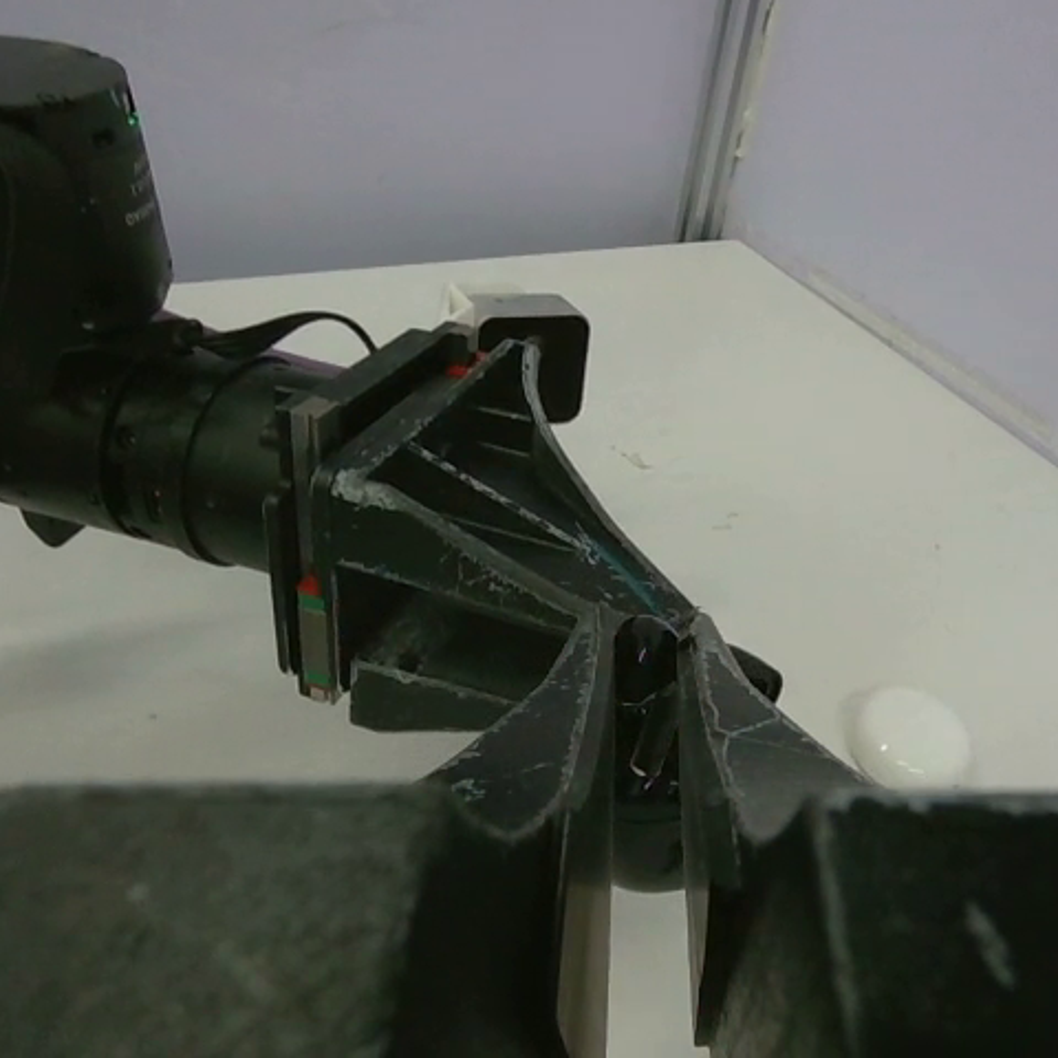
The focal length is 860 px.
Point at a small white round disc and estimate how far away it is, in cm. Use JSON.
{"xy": [909, 739], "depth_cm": 33.6}
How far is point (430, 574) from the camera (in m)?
0.176
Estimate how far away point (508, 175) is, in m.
0.676
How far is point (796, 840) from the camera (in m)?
0.042
